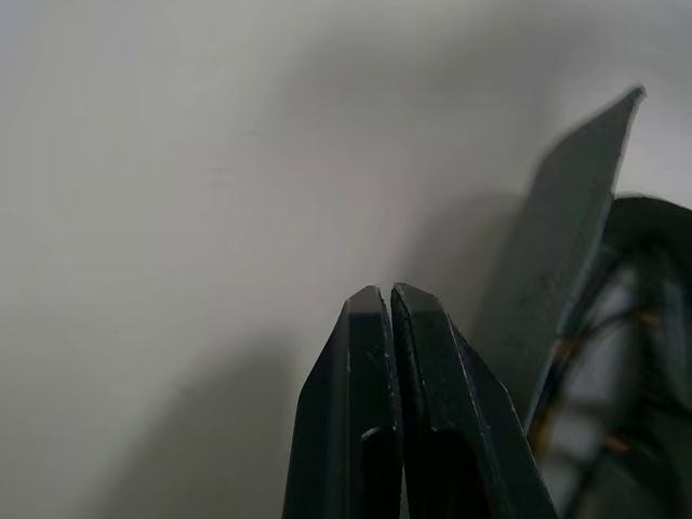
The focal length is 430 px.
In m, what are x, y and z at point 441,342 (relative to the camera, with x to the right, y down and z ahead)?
(0.015, 0.013, 0.070)

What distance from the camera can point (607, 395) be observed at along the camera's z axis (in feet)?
0.45

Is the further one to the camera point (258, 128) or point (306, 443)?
point (258, 128)

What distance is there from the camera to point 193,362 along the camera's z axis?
0.12 m

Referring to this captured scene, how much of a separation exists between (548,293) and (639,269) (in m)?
0.09

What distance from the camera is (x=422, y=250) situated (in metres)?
0.15

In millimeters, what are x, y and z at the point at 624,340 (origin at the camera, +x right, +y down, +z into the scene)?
(97, 28, 148)

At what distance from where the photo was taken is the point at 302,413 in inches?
2.47

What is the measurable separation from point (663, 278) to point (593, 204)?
90 mm

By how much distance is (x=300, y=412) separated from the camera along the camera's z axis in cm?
6.3

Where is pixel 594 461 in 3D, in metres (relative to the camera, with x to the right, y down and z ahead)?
(0.075, 0.061, 0.128)

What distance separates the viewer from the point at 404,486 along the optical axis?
7.4 cm

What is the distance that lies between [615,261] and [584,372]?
0.144ft

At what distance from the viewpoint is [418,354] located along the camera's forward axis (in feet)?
0.22

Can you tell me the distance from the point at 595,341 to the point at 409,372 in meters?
0.11

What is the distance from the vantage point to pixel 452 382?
0.206 feet

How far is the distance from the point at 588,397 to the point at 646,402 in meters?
0.02

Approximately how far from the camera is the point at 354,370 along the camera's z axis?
66 millimetres

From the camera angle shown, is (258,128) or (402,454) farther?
(258,128)

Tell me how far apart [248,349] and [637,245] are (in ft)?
0.46

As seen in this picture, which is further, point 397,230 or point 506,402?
point 397,230
